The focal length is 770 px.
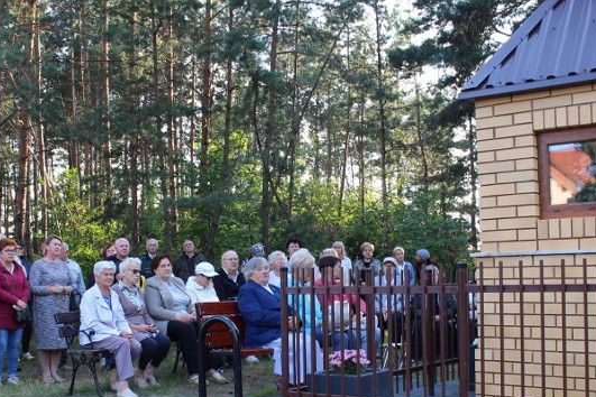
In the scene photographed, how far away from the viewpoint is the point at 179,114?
1918 centimetres

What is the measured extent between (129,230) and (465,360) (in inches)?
668

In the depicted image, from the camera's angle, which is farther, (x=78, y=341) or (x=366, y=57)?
(x=366, y=57)

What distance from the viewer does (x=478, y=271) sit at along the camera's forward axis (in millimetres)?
5371

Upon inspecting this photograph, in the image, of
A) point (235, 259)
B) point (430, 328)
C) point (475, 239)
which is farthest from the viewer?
point (475, 239)

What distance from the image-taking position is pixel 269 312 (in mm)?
8202

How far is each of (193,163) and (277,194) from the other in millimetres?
2455

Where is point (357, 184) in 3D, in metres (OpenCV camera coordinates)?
(3.21, -0.74, 42.02)

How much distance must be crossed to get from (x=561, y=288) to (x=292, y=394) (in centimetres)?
227

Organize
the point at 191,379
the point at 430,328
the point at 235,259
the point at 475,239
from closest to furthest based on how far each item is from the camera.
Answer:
the point at 430,328
the point at 191,379
the point at 235,259
the point at 475,239

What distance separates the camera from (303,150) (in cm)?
2608

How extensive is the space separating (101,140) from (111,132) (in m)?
0.31

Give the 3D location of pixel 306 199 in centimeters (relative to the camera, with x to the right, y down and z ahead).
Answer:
(25, 2, 2224)

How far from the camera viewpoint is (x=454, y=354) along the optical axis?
7900mm

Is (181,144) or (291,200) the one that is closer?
(291,200)

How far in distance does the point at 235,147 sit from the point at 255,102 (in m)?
2.02

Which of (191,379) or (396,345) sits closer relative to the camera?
(396,345)

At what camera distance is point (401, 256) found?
13.4m

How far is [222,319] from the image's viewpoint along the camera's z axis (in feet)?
23.2

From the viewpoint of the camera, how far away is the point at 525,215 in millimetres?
6103

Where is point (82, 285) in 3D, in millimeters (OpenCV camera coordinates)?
(-2945, 1185, 10282)

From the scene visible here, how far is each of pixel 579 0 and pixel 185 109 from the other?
1371 cm

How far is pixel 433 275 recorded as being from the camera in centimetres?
576
